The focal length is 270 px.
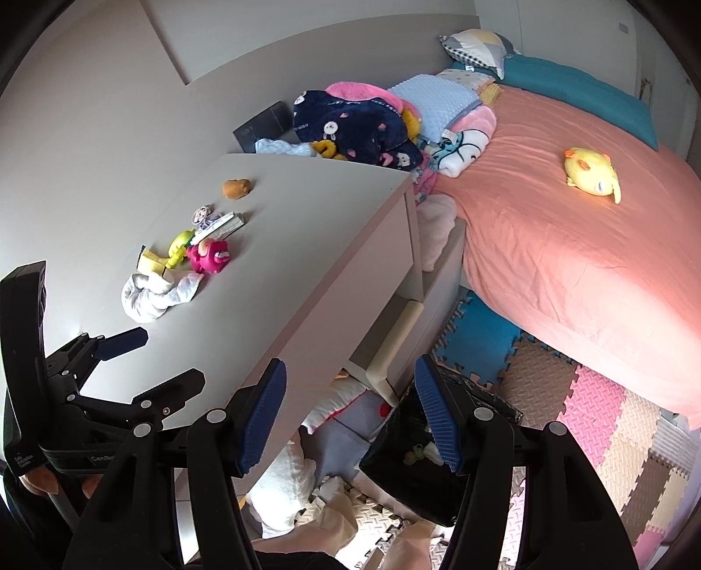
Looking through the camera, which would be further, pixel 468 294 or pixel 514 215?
pixel 468 294

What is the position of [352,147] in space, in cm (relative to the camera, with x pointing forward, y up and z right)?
(50.6, 31.0, 0.6)

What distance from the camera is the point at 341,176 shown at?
0.34 metres

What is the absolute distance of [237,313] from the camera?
0.27 meters

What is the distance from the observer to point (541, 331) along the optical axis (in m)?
0.72

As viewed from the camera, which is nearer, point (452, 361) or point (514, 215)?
point (514, 215)

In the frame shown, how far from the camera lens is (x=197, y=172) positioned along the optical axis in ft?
1.69

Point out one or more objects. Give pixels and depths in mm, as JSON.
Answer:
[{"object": "bin", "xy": [416, 464], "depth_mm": 695}]

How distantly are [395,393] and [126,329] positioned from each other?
0.69 meters

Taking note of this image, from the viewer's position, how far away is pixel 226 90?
1.506 ft

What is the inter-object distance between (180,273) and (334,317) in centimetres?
21.3

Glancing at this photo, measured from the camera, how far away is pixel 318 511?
666 millimetres

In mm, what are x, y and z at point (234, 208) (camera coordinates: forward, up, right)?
(377, 134, -181)

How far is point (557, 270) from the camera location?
1.772 ft

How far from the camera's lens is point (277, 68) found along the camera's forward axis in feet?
1.68

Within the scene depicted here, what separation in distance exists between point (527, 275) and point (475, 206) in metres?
0.24

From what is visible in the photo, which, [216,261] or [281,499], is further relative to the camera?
[281,499]

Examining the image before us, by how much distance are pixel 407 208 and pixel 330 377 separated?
0.846 feet
